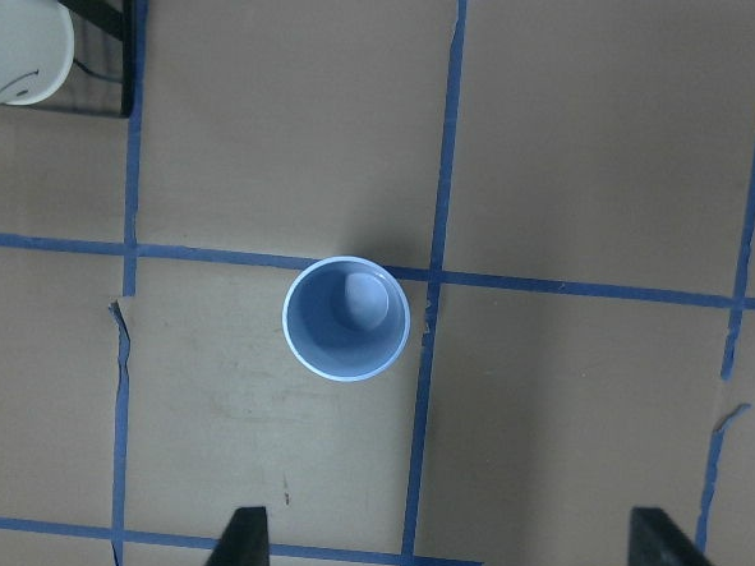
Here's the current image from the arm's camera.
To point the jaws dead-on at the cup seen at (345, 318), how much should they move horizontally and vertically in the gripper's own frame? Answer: 0.056 m to the left, 0.015 m up
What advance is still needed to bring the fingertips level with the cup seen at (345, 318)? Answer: 0.311 m
